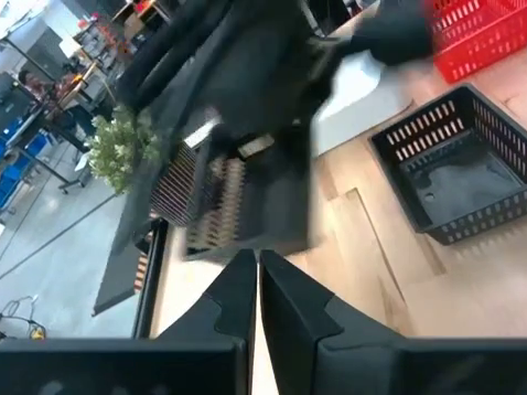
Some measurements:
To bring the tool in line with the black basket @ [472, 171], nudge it right.
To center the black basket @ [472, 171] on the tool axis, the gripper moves 247 mm right and 41 mm down.
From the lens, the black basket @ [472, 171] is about 369 mm away.
